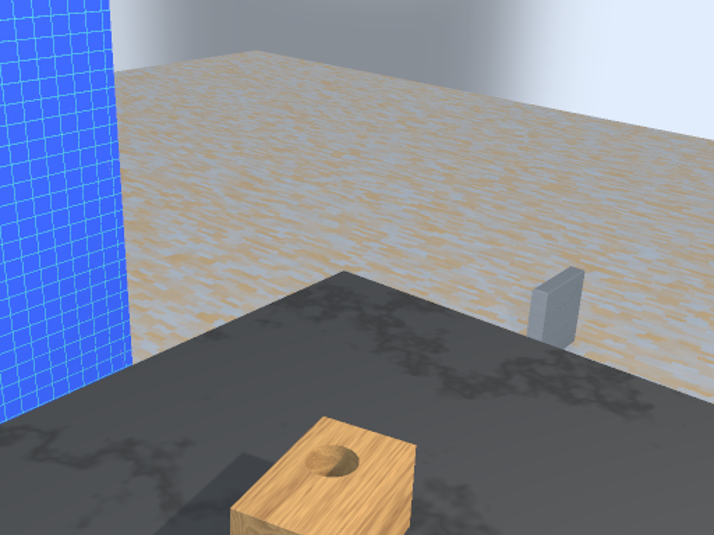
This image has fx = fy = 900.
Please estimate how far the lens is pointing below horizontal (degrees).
23

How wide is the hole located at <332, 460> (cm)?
2.5

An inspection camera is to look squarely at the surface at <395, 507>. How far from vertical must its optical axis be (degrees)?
90

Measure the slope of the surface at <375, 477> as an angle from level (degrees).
0

